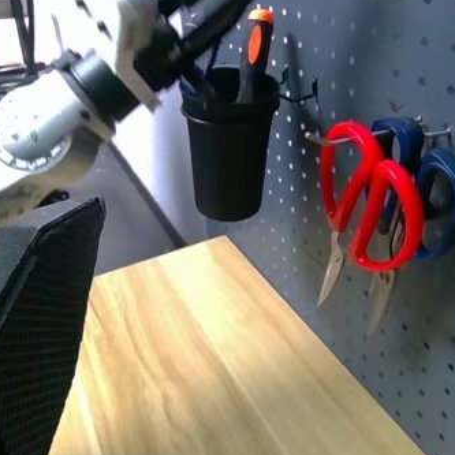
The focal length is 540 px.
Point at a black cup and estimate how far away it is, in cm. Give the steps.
Location: (230, 131)
Edge pixels: (190, 143), (268, 143)
Size in the image = 268 - 190 = 78 px
Actual size: about 6.3 cm
Distance from the camera = focal length * actual size / size in the image = 540 * 6.3 / 78 = 43.6 cm
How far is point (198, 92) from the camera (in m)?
0.384
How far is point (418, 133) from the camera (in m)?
0.309
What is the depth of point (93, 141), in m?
0.332
